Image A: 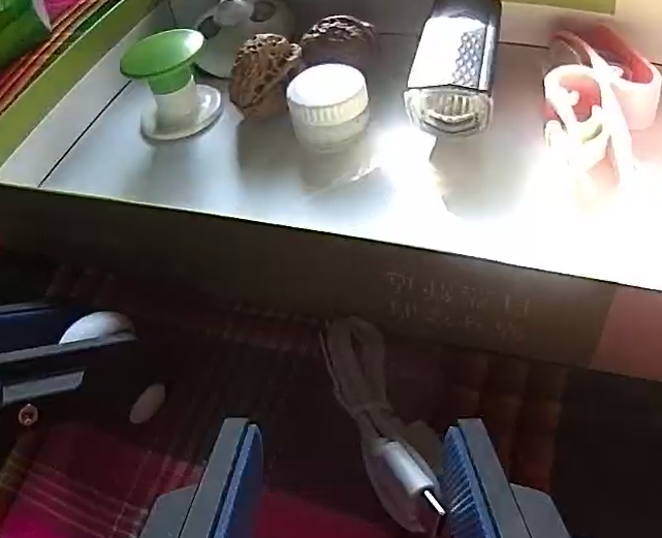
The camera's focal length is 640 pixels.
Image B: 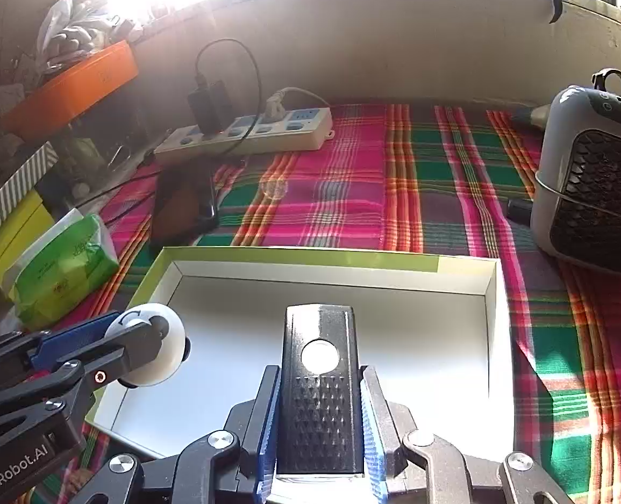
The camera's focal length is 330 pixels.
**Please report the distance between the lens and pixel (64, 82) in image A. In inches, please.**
9.0 inches

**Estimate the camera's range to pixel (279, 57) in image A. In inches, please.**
8.4 inches

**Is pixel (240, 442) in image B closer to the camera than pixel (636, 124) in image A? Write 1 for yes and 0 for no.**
1

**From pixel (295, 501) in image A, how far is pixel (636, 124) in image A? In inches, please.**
6.3 inches

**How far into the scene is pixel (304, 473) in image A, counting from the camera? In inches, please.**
5.6 inches

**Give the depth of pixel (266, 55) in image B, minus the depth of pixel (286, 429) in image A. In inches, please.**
11.8 inches

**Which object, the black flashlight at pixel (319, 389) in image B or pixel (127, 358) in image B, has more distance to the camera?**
pixel (127, 358) in image B

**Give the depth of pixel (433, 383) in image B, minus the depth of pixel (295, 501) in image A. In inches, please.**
1.0 inches

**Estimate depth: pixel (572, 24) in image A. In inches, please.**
8.6 inches

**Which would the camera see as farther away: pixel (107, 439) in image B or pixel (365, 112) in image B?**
pixel (365, 112) in image B

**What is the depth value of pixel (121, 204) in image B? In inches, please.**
15.7 inches

